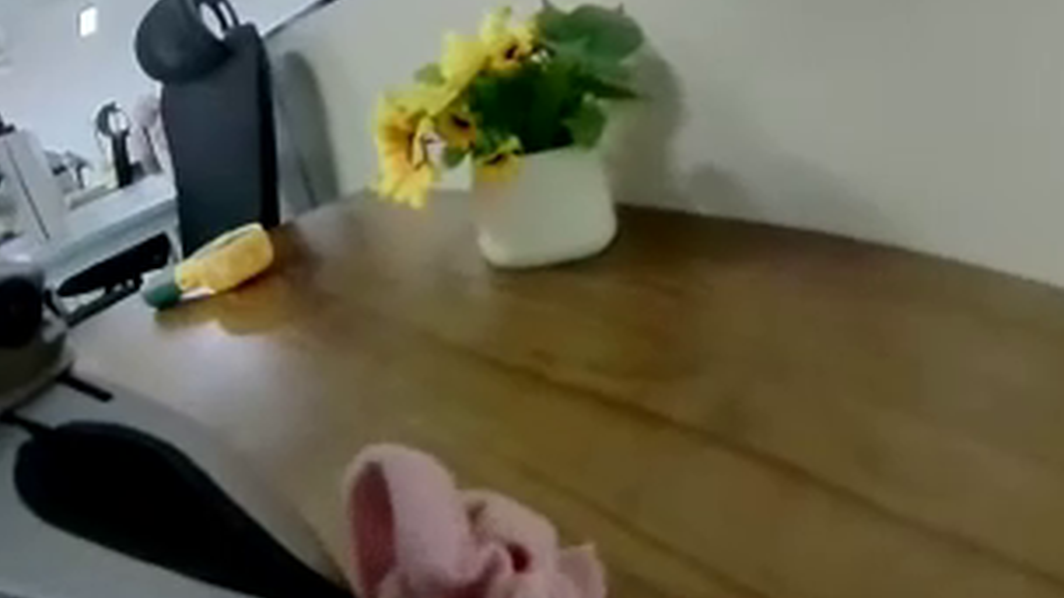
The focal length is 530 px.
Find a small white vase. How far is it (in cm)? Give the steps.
Pixel: (547, 211)
Opposite edges: (473, 220), (612, 197)
Size in the image = sqrt((612 - 473)^2 + (220 - 197)^2) = 141 px
Actual size: about 9.9 cm
Depth = focal length * actual size / size in the image = 530 * 9.9 / 141 = 37.2 cm
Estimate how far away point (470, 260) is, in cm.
40.8
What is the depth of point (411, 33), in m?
0.541
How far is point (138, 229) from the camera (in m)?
1.126
